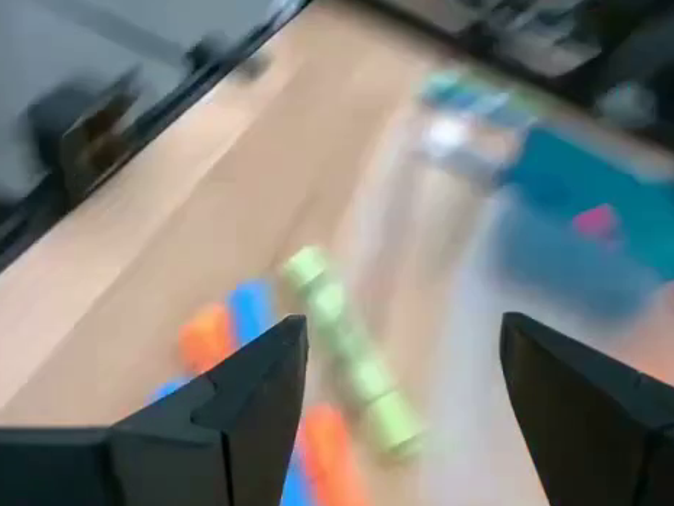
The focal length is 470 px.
The spot at (x=226, y=402) has a depth from the camera of 6.5 cm.
Looking at the spot at (x=464, y=160) and the spot at (x=148, y=222), the one further back is the spot at (x=464, y=160).
In camera coordinates, the spot at (x=473, y=289) has a depth of 32.2 cm.
In the depth comparison of the spot at (x=592, y=322) and the spot at (x=628, y=74), the closer one is the spot at (x=628, y=74).
The estimated depth of the spot at (x=663, y=305) from the camera is 37.8 cm.
The Euclidean distance from the spot at (x=226, y=402) to the spot at (x=628, y=74) measures 27.2 cm.
